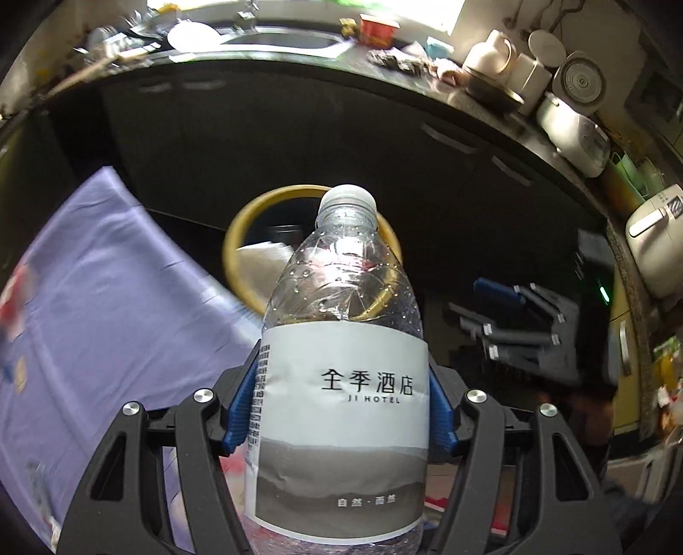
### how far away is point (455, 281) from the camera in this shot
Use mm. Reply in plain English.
The depth of point (455, 281) is 957 millimeters.

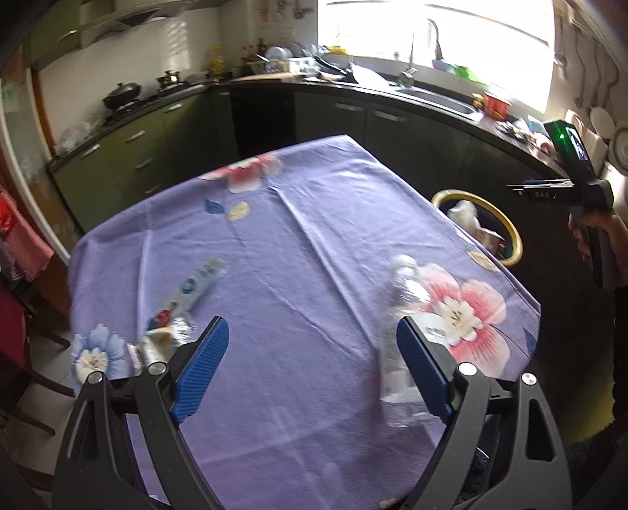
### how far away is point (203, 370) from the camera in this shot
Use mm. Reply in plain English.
The depth of point (203, 370) is 81 millimeters.

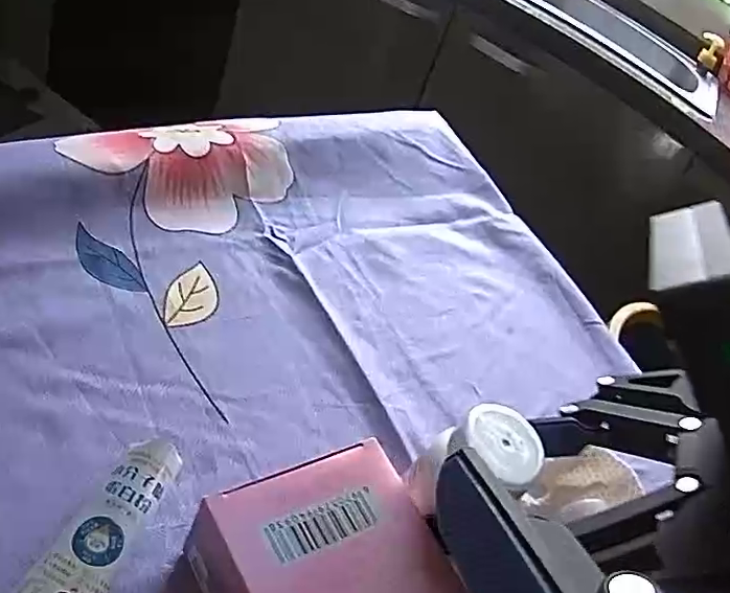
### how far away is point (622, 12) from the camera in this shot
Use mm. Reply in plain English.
The depth of point (622, 12) is 1219 millimeters.

